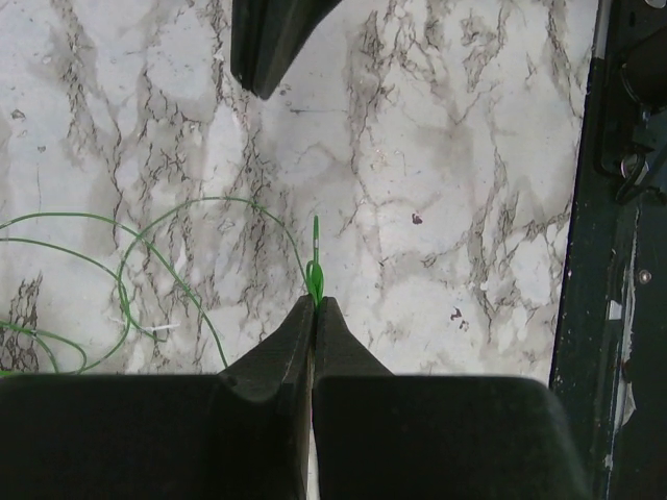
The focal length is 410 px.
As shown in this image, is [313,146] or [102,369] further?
[313,146]

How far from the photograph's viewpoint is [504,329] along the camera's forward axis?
324mm

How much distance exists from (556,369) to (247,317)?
252 mm

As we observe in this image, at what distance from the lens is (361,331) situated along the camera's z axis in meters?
0.296

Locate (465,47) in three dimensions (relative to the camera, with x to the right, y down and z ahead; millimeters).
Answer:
(108, -175, 342)

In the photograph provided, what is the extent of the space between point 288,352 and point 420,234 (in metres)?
0.238

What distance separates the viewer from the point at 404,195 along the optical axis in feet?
1.033

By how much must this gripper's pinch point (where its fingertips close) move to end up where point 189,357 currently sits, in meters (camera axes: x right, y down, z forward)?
(-0.090, 0.048, 0.117)

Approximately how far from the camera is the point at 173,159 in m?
0.276

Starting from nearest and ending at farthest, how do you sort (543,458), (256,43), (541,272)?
(543,458), (256,43), (541,272)

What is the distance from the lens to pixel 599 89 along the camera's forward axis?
0.372 meters

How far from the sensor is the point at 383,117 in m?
0.317

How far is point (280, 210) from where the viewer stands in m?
0.291

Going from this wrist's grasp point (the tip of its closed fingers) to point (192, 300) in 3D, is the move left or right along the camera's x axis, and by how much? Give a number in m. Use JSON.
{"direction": "left", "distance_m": 0.089}

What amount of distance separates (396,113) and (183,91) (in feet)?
0.519

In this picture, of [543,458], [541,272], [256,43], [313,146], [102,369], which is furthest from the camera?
[541,272]

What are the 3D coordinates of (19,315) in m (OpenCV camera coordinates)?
(-0.193, 0.037, 0.245)

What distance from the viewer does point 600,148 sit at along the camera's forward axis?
35.8cm

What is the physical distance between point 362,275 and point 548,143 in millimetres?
207

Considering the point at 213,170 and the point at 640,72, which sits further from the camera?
the point at 640,72

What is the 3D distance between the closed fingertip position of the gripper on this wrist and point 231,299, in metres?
0.143

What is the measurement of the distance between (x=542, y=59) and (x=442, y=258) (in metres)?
0.209

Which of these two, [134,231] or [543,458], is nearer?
[543,458]

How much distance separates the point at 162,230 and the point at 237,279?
2.32 inches

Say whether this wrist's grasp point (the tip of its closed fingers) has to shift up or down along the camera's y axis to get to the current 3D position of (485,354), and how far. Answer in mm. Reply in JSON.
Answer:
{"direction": "down", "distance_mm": 59}

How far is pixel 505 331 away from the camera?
0.324m

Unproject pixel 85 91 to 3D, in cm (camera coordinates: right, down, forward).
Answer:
(-16.6, -10.8, 26.7)
